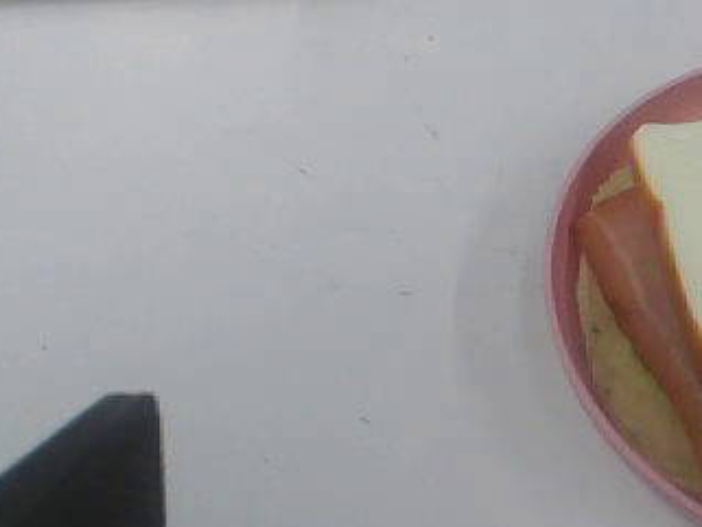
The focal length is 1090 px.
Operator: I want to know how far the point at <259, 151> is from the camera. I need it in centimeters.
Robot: 49.2 centimeters from the camera.
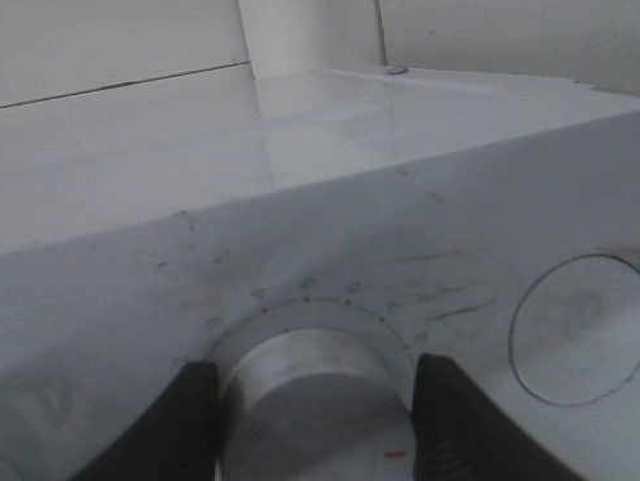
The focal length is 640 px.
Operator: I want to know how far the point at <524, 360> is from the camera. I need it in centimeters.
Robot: 14.1 centimeters from the camera.
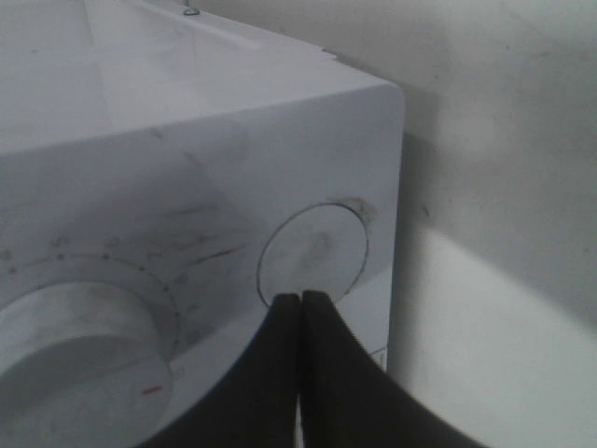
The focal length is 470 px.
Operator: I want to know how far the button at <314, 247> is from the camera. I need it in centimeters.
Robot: 12.7 centimeters from the camera.
